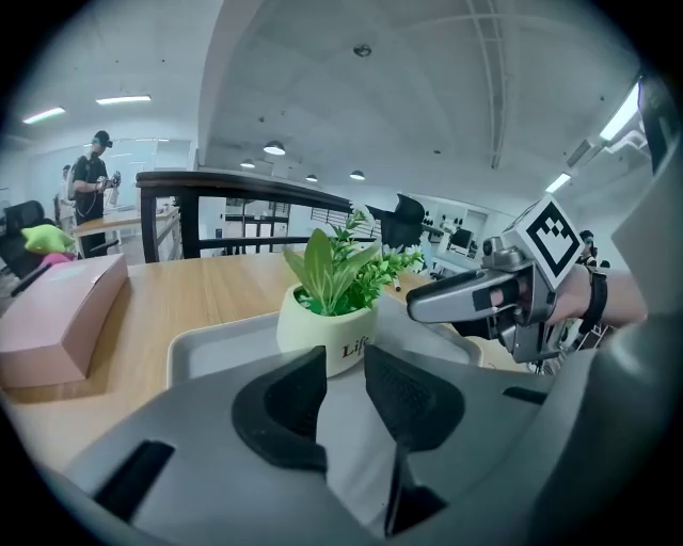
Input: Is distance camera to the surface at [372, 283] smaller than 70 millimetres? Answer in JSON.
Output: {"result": false}
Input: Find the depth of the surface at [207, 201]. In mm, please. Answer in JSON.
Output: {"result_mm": 4779}
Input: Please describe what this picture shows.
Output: The picture shows a wide-angle view from a gripper facing a potted green plant on a gray tray, set on a wooden table in a large indoor workspace with another gripper device at the right and a person standing in the background.
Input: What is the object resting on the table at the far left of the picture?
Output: A pink box.
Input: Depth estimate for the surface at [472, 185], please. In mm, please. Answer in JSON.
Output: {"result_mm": 3912}
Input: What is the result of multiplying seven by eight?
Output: Fifty-six.
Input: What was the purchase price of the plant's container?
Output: The photo does not reveal its price.
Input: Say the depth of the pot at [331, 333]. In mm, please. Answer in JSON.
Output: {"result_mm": 145}
